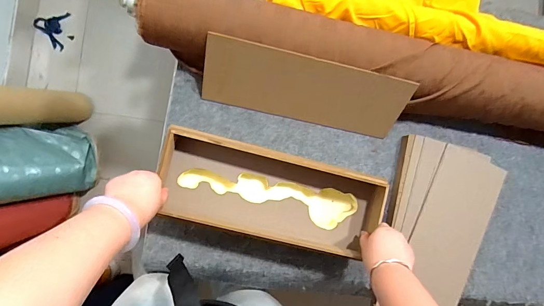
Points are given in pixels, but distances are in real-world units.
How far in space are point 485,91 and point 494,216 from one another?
1.051ft

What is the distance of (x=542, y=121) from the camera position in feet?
2.243

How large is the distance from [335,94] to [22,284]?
575mm

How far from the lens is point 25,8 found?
4.077 ft

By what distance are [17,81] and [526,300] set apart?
5.928 feet

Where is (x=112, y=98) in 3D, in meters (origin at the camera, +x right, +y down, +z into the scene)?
(-0.669, -0.228, 1.336)

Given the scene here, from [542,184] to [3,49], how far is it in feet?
5.681

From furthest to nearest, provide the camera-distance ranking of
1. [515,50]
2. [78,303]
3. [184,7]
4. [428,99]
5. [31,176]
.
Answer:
[31,176] > [515,50] > [428,99] > [184,7] > [78,303]

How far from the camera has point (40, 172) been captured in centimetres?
97.3

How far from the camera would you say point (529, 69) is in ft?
2.112

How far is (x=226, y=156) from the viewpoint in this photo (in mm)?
618

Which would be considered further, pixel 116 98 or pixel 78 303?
pixel 116 98

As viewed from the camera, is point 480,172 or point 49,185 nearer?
point 480,172

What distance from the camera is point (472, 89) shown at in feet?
2.061

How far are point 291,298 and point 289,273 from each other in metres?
0.904

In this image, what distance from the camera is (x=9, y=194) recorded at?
883mm

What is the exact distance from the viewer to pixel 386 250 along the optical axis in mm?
531

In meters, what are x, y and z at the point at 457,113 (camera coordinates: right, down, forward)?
(0.405, -0.087, 0.693)

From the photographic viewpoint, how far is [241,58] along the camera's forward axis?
59.2 centimetres

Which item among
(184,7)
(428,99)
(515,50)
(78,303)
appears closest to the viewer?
(78,303)

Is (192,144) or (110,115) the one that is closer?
(192,144)

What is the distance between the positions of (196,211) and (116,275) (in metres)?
0.932

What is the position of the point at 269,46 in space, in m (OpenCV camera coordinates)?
(-0.004, -0.196, 0.583)
